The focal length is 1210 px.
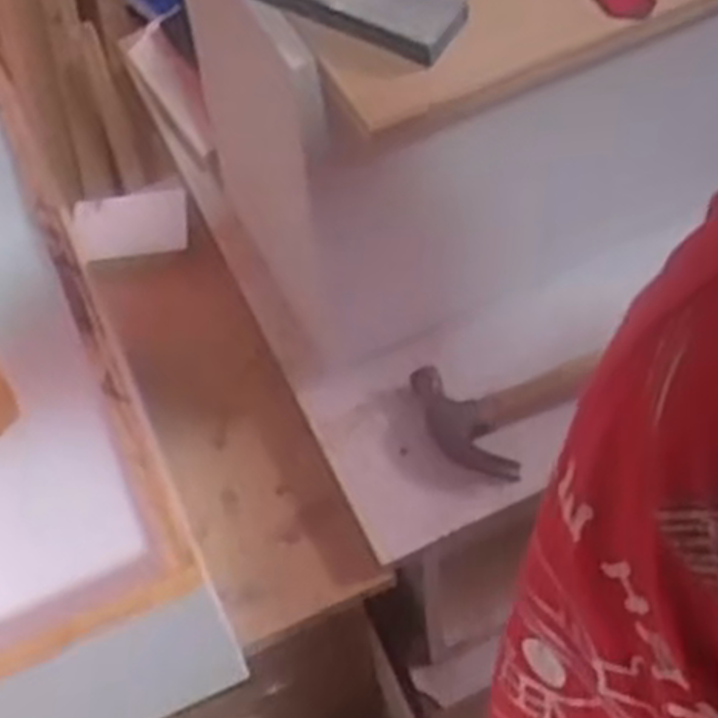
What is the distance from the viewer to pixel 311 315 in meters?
1.10

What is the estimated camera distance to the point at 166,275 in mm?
1281

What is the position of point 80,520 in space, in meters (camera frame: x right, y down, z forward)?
(-0.240, 0.138, 1.053)

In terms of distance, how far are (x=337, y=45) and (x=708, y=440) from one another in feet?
2.01

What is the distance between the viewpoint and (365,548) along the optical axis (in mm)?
1115

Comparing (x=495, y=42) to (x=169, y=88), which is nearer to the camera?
(x=495, y=42)

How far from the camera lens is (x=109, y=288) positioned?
1.25 meters

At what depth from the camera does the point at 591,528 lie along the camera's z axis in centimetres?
30.5

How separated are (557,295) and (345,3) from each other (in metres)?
0.47

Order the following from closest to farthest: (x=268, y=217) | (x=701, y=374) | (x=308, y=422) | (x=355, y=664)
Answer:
(x=701, y=374) < (x=268, y=217) < (x=308, y=422) < (x=355, y=664)

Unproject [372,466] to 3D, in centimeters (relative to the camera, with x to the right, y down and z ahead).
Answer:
(1.3, 10.0, 113.9)

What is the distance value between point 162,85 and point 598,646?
1.11 meters

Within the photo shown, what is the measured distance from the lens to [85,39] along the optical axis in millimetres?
1424

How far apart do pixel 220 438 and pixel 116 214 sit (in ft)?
1.09

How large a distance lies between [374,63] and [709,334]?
0.59 m

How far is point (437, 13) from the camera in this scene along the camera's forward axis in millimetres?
798

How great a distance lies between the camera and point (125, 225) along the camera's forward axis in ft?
4.40

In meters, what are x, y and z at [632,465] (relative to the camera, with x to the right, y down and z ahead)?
(0.061, 0.023, 0.273)

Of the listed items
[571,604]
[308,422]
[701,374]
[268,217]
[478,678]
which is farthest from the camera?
[478,678]

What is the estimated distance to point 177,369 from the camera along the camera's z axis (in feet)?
3.85

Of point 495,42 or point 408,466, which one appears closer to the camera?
point 495,42

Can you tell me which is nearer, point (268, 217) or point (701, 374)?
point (701, 374)

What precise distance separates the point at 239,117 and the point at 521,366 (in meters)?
0.37
